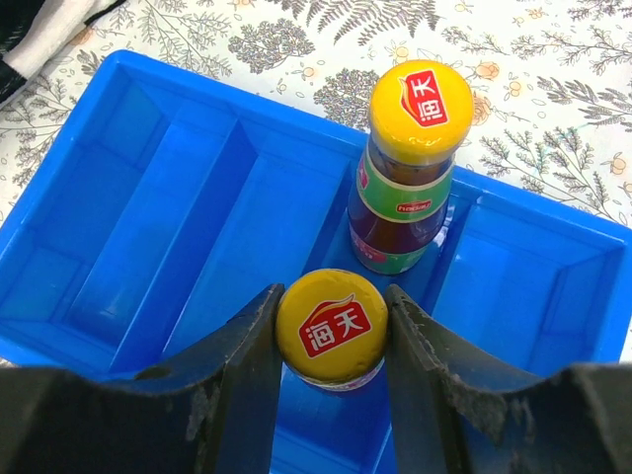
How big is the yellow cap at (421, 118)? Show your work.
Physical span ≈ 3.3 cm
Endpoints: (421, 60), (421, 165)
Apparent span = 165 − 60 = 105 px
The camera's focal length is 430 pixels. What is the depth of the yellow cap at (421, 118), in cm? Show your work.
Distance from the camera = focal length × physical span / apparent span = 430 × 3.3 / 105 = 13.5 cm
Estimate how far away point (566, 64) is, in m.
0.349
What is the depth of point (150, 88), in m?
0.296
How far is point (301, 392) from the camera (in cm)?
29.8
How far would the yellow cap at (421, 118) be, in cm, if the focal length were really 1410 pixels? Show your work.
Distance from the camera = focal length × physical span / apparent span = 1410 × 3.3 / 105 = 44.3 cm
